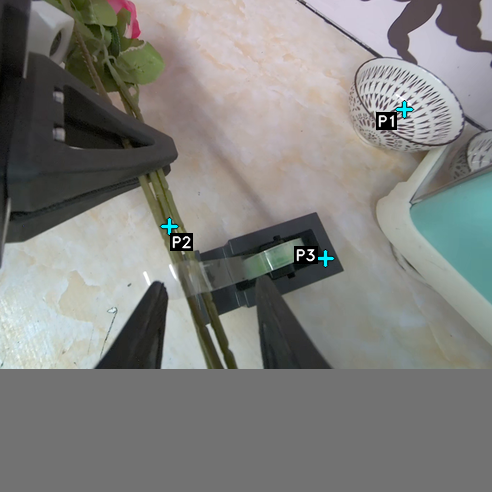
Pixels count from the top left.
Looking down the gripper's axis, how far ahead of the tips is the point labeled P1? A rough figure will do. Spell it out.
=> Two hundred thirty-four millimetres
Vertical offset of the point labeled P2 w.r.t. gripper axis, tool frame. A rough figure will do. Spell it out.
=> Up: seven millimetres
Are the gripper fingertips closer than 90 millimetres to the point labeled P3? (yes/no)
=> No
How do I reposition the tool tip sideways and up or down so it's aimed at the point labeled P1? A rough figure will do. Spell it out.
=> Right: two hundred forty-two millimetres; up: two millimetres
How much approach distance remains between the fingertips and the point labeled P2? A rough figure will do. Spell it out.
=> Twenty-eight millimetres
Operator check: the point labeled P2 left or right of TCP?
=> Left
